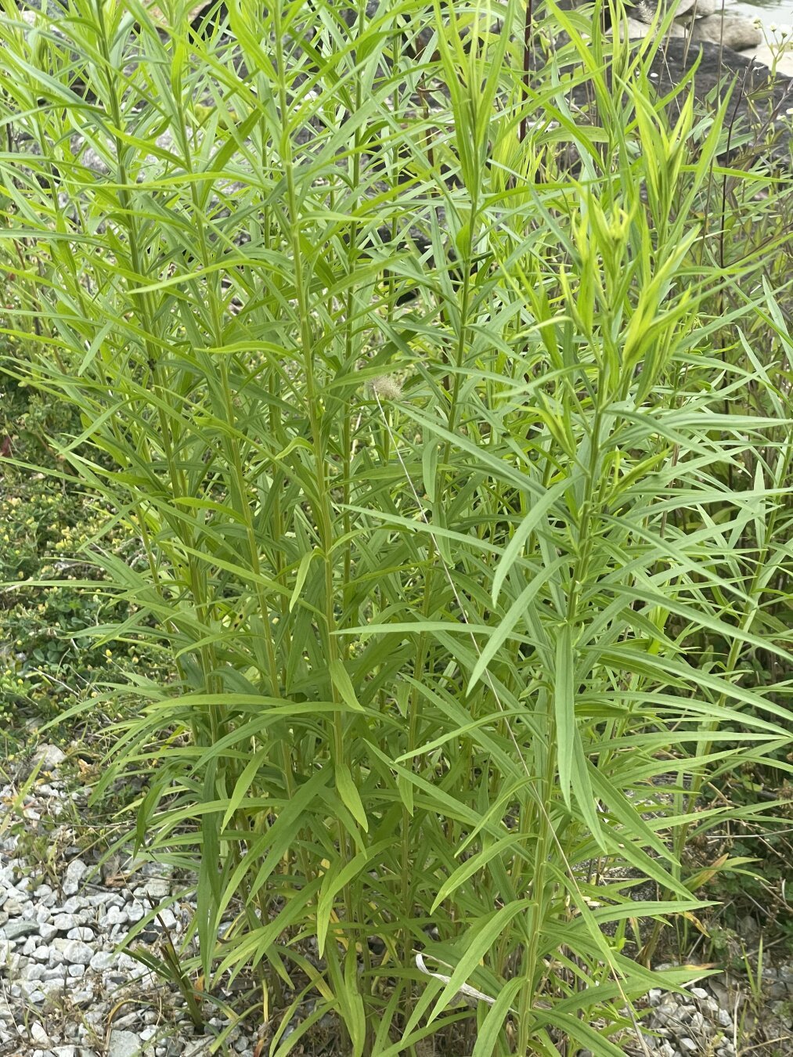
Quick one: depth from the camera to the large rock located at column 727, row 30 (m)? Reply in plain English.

4.60 m.

